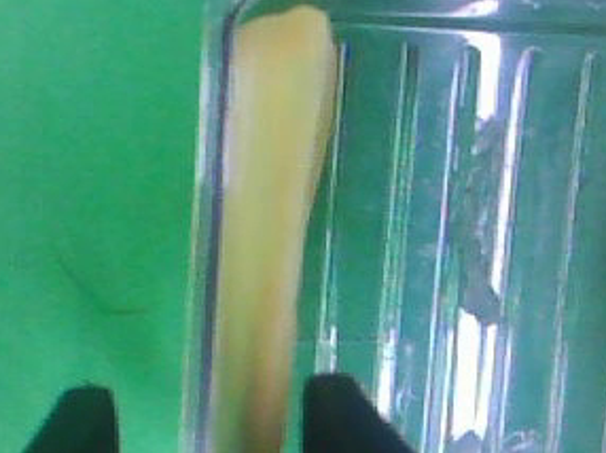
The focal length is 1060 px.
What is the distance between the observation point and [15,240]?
7.34 inches

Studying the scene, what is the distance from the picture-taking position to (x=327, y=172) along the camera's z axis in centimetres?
19.3

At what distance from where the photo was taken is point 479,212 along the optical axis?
7.90 inches

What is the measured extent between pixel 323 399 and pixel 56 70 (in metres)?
0.094

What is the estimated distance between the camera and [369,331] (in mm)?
201

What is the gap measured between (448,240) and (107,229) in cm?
6.3

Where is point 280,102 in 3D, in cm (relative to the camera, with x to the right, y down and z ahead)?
(-0.2, -1.3, 11.3)

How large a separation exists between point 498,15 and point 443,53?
0.012 metres

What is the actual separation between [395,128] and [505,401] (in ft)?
0.187

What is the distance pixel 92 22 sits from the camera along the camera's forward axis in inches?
7.13

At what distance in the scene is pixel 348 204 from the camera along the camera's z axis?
195 mm

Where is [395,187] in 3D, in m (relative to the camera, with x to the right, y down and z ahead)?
(0.017, -0.007, 0.197)

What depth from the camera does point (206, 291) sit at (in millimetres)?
192

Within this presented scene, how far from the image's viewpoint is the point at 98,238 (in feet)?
0.620

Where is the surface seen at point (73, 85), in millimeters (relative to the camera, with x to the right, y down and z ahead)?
(-40, -25, 183)

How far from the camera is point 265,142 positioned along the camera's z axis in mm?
114

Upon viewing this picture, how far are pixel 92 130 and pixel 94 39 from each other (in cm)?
1.6

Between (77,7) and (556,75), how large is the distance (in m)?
0.087
